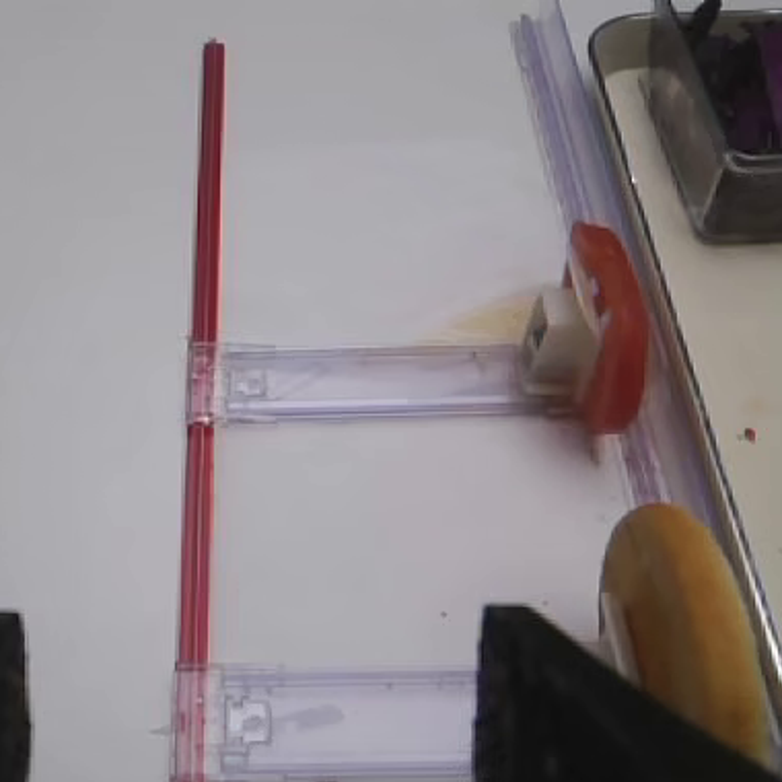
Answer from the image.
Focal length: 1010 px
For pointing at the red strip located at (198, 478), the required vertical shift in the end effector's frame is down.
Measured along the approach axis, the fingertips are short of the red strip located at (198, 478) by 25.3 centimeters.
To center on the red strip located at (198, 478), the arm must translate left.
